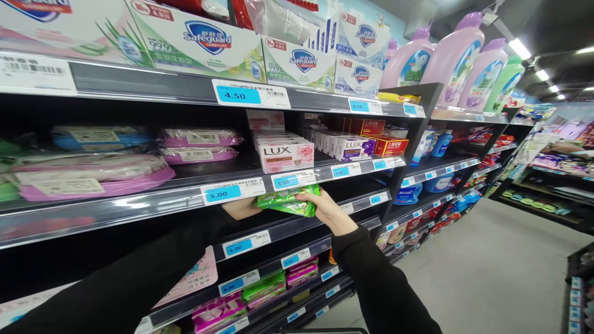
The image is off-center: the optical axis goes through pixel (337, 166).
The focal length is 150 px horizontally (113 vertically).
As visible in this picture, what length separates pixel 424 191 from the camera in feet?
3.513

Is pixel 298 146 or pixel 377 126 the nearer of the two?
pixel 298 146

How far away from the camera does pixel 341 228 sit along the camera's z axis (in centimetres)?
26.9

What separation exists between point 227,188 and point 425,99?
1.624ft

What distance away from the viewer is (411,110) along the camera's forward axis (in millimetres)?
349

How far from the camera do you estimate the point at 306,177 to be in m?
0.292

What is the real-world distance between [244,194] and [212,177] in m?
0.056

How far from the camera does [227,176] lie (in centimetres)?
23.2

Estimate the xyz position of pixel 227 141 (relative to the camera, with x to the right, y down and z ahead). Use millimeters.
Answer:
(-225, -67, 306)

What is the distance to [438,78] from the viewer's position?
409mm

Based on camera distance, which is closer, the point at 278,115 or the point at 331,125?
the point at 278,115

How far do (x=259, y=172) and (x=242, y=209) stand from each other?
4.45 inches

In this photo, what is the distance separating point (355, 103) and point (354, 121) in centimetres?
20.8

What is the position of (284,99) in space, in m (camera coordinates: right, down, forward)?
(-0.071, -0.118, 0.202)

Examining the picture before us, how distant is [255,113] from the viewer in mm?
378

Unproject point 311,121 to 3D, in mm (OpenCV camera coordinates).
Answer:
(-86, -195, 500)

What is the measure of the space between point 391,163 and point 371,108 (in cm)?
20.9

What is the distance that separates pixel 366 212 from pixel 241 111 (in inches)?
26.83

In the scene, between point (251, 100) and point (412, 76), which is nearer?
point (251, 100)

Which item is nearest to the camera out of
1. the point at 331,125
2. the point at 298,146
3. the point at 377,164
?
the point at 298,146

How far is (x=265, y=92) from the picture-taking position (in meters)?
0.190

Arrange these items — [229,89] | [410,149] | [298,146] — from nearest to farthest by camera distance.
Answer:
[229,89] → [298,146] → [410,149]

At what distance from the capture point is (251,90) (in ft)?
0.597
